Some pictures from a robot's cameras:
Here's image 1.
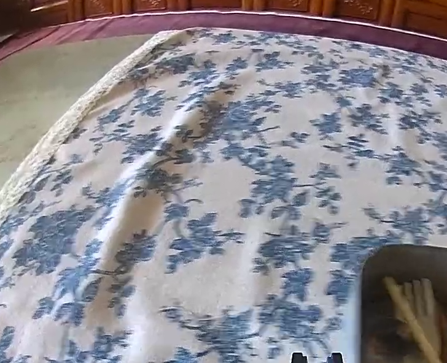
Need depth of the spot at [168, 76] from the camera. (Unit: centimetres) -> I'd say 47.0 centimeters.
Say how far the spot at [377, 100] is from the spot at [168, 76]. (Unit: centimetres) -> About 25.4 centimeters apart.
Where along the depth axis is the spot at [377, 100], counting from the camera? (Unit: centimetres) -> I'd say 40.2 centimeters.
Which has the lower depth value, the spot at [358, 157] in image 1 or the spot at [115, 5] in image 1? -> It looks like the spot at [358, 157] in image 1 is nearer.
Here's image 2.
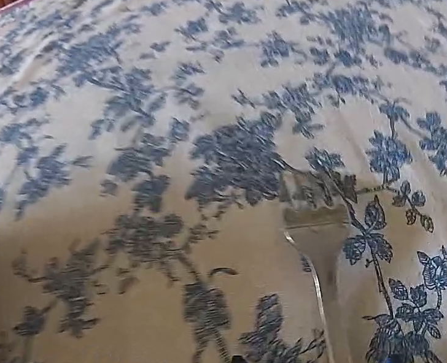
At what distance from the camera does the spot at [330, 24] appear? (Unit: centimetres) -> It's 30.4 centimeters away.
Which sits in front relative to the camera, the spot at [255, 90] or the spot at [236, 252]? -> The closer one is the spot at [236, 252].
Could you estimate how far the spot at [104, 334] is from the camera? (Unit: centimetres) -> It's 13.8 centimeters away.
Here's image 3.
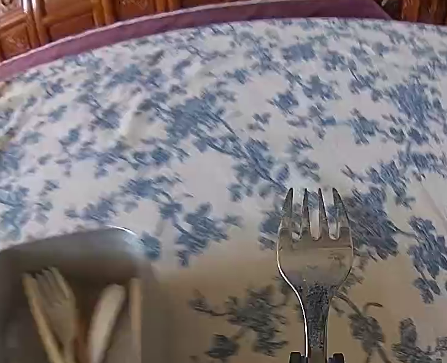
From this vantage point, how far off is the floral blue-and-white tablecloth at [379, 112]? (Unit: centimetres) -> It's 35.3 centimeters away.
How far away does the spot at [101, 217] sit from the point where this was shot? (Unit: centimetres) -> Looks like 29.3 centimeters.
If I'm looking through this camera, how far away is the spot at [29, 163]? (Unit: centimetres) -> 38.0 centimeters, roughly.
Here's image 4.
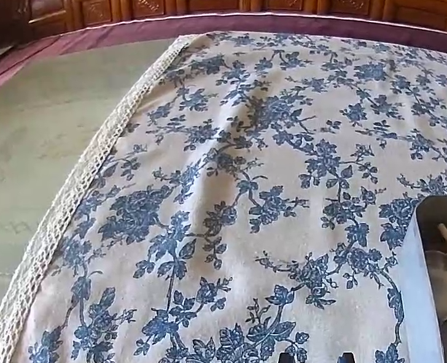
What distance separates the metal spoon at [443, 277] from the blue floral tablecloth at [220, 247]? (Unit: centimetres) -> 16.4 centimeters
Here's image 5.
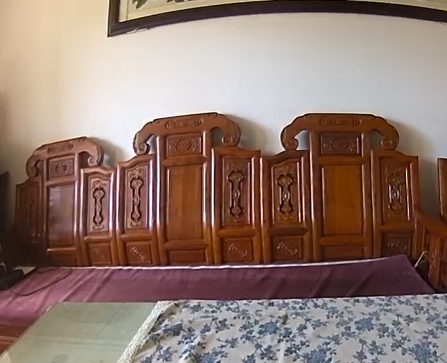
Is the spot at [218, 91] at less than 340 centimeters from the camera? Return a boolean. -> true
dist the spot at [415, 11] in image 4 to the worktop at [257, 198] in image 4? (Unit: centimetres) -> I get 114.8 centimeters.
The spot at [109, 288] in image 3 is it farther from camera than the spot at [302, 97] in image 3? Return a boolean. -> false
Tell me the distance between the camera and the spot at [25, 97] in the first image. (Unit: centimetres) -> I'd estimate 50.1 centimeters.
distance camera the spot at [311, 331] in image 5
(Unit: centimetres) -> Looks like 79.8 centimeters.
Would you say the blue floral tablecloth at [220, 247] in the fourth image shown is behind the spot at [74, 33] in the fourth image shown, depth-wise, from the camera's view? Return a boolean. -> false
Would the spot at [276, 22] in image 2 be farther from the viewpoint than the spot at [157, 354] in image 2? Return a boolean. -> true
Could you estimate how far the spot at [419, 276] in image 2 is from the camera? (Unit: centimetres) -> Roughly 13.7 centimeters from the viewpoint.
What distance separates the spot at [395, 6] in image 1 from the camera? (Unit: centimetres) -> I'd estimate 103.7 centimeters.
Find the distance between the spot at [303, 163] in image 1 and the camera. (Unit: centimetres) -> It's about 31.2 centimeters away.
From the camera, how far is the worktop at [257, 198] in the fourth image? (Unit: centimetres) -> Roughly 32.2 centimeters from the viewpoint.
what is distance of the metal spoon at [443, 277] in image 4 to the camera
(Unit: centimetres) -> That's 21.7 centimeters.
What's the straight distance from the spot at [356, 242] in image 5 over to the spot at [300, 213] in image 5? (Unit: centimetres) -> Looks like 27.7 centimeters.
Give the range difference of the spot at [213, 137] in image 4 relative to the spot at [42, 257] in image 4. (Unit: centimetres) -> 9.1 centimeters.
